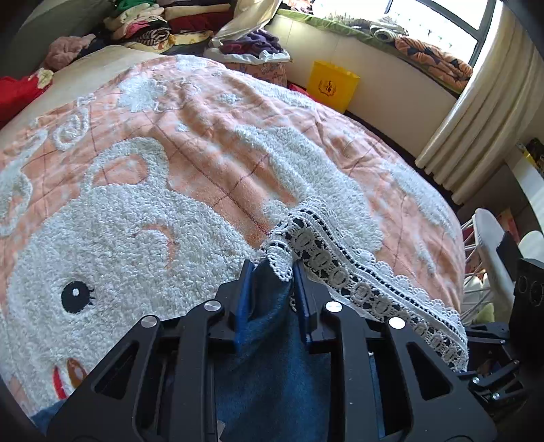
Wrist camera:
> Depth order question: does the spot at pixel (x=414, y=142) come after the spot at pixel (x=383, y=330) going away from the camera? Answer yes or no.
yes
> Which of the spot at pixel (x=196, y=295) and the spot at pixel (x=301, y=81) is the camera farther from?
Farther: the spot at pixel (x=301, y=81)
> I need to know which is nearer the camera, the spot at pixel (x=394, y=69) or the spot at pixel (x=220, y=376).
The spot at pixel (x=220, y=376), by the look of it.
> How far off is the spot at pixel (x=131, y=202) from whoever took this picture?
Roughly 14.4 cm from the viewpoint.
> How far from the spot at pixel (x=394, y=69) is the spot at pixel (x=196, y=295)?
Just about 149.4 cm.
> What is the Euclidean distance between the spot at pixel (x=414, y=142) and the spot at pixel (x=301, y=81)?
approx 92.2 cm
